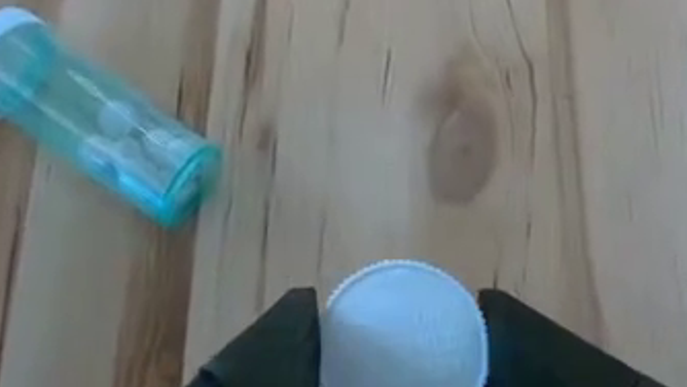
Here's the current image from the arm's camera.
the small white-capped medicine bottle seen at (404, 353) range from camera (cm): 9.7
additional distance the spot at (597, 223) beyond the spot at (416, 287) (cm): 6.6
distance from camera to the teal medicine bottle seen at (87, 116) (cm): 16.0
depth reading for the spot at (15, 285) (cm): 16.7
